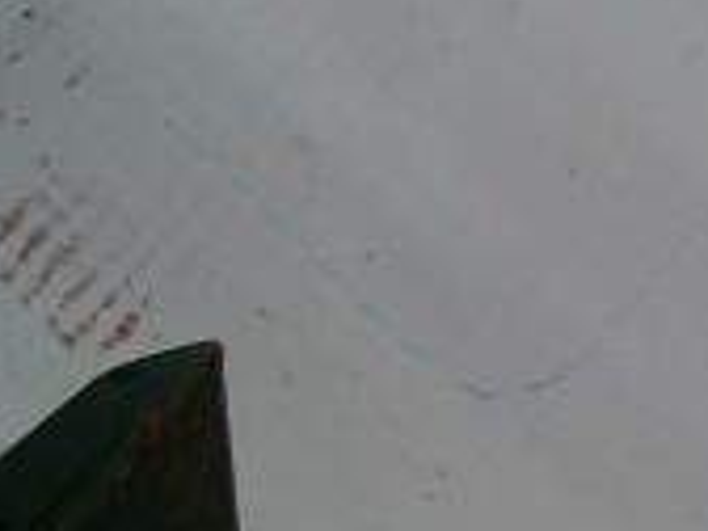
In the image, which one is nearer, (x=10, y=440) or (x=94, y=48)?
(x=10, y=440)

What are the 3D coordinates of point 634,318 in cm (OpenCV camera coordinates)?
(8.4, 1.6, 26.6)

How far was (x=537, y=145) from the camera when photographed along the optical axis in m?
0.287

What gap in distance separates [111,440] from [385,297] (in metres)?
0.200

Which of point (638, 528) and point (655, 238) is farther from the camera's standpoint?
point (655, 238)

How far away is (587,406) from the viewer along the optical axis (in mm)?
261

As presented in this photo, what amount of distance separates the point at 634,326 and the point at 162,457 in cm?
20.6

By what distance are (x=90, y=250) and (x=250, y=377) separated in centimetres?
6.4

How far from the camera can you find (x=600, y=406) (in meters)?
0.260

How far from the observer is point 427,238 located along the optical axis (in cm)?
28.3

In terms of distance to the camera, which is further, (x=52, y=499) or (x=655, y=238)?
(x=655, y=238)

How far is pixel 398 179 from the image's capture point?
29.0 cm

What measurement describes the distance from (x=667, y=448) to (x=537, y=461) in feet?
0.127

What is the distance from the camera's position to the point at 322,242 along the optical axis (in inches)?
11.31

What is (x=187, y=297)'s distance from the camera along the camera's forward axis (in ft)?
0.946

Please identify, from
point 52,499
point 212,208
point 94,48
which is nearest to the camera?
point 52,499

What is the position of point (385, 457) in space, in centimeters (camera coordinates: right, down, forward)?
(1.0, 5.6, 26.5)

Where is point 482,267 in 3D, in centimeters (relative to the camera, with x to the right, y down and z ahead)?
(3.9, 0.1, 27.8)

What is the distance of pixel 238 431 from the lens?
0.900 feet

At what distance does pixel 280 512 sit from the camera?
0.265 metres

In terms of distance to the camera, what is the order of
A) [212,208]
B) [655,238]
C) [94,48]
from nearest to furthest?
[655,238] < [212,208] < [94,48]

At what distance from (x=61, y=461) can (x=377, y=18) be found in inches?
9.84

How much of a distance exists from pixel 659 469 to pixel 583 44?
138 millimetres
